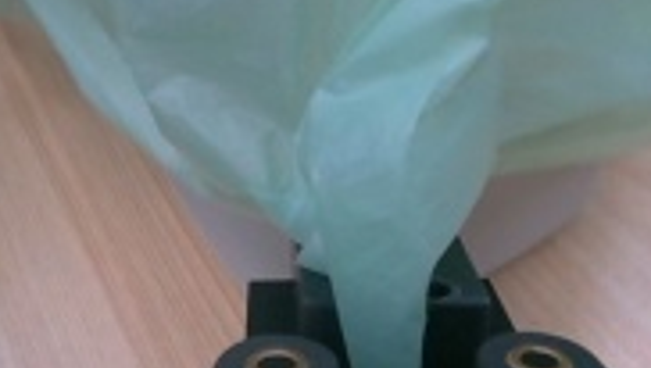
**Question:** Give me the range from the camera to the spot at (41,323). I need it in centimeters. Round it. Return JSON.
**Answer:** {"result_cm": 20}

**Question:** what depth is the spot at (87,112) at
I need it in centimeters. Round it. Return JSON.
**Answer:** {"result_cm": 25}

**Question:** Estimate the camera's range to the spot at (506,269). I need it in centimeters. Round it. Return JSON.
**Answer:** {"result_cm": 21}

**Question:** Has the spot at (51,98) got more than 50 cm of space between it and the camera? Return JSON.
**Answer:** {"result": false}

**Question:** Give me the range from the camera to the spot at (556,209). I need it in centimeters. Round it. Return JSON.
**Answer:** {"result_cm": 21}

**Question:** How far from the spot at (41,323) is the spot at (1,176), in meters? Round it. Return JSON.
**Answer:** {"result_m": 0.06}

